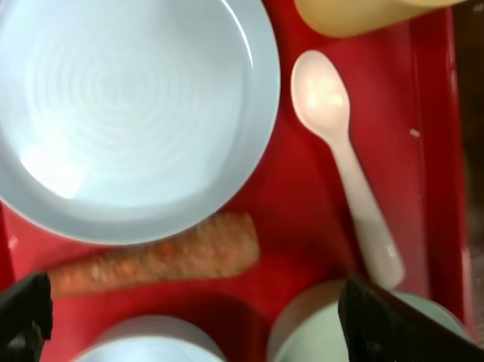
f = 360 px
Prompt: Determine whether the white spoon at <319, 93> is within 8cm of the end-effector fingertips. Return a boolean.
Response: False

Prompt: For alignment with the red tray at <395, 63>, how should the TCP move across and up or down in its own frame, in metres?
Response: The alignment correction needed for the red tray at <395, 63> in the gripper's frame is 0.123m to the right and 0.031m up.

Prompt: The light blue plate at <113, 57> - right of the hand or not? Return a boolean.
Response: False

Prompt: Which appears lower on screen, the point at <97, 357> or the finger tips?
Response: The point at <97, 357> is lower in the image.

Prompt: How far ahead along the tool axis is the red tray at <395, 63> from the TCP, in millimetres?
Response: It's 159mm.

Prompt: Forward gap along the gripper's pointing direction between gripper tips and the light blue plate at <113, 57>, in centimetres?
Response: 15.0cm in the pointing direction.

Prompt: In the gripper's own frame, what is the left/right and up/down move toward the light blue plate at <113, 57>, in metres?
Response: Move the gripper 0.051m to the left and 0.035m up.

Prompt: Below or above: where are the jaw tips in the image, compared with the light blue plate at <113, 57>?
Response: In the image, the jaw tips are below the light blue plate at <113, 57>.

